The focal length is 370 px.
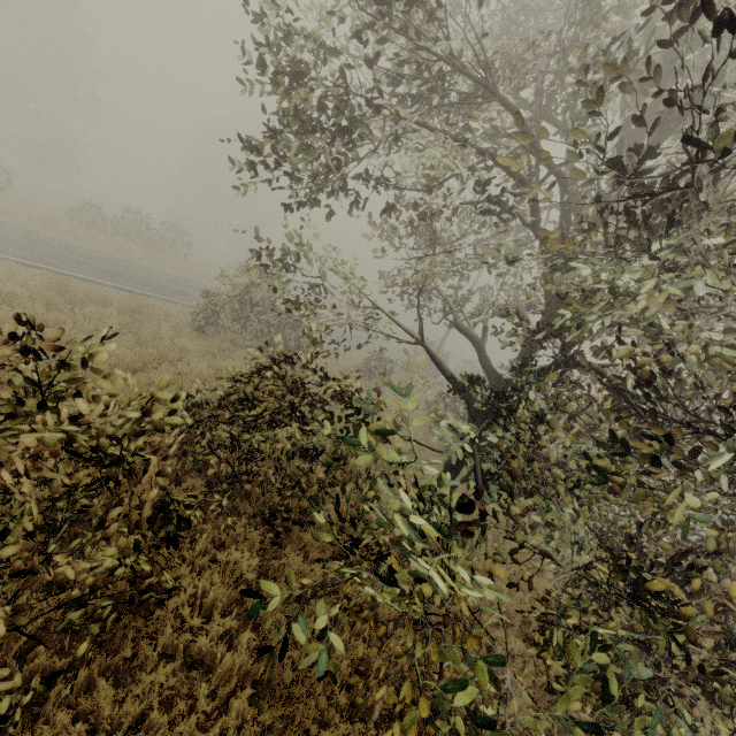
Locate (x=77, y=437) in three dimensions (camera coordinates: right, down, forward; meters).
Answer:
(-1.84, 0.44, 2.33)

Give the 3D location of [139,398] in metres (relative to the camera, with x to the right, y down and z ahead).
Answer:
(-1.83, 0.24, 2.95)

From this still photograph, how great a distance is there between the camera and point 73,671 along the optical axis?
3441 mm

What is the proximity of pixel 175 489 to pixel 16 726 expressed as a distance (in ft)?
12.0

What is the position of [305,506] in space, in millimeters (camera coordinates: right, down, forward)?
(-756, 1671, 4438)

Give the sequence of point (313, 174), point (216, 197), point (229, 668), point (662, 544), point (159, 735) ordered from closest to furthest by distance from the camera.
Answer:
point (662, 544)
point (159, 735)
point (229, 668)
point (313, 174)
point (216, 197)

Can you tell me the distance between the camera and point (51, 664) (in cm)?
334

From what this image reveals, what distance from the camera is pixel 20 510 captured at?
2510mm

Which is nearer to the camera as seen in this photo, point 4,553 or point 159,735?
point 4,553

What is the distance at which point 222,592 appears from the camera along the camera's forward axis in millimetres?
4598

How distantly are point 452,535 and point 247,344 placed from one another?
42.4ft

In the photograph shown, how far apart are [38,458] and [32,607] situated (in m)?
1.98

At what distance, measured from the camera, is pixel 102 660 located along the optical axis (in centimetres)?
342

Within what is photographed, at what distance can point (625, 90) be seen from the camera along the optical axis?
106 inches

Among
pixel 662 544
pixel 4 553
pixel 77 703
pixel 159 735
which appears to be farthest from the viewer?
pixel 77 703

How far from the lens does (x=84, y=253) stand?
17.2 meters

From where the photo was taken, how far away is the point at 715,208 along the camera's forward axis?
241 cm

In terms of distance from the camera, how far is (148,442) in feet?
12.9

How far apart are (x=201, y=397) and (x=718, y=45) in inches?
251

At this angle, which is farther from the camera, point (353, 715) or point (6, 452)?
point (353, 715)

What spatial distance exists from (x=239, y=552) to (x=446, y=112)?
718cm

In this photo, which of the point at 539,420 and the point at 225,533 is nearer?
the point at 539,420
